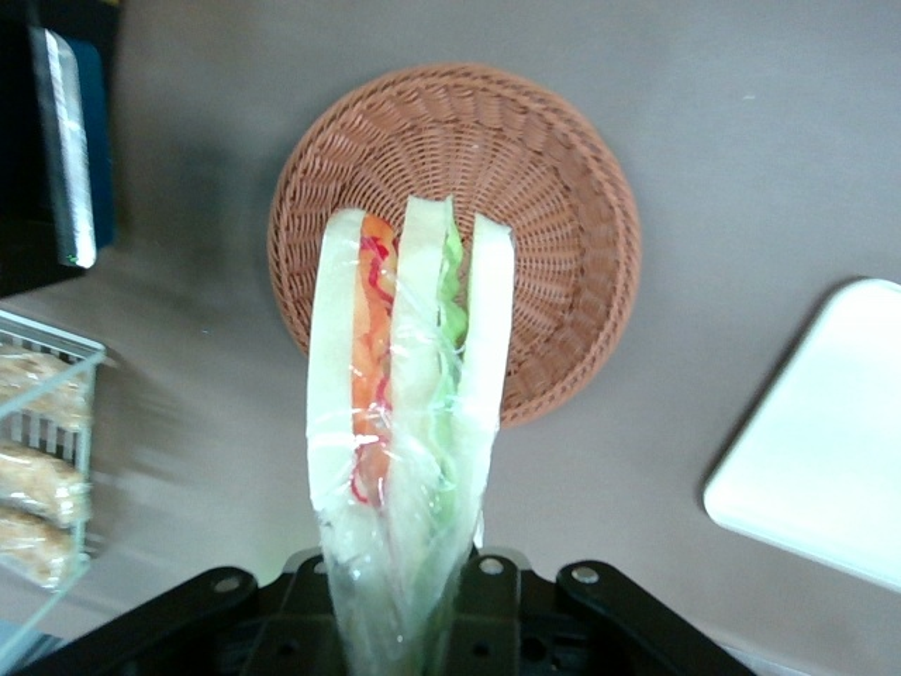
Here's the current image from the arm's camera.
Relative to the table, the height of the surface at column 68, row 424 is 4.2 centimeters.
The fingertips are 33.6 centimeters off the table.
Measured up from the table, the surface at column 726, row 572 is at 0.0 centimeters.
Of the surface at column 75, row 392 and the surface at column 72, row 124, the surface at column 75, row 392 is lower.
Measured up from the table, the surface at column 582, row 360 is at 5.0 centimeters.
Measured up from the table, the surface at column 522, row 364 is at 1.6 centimeters.
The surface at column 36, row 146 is 9.1 centimeters above the table.
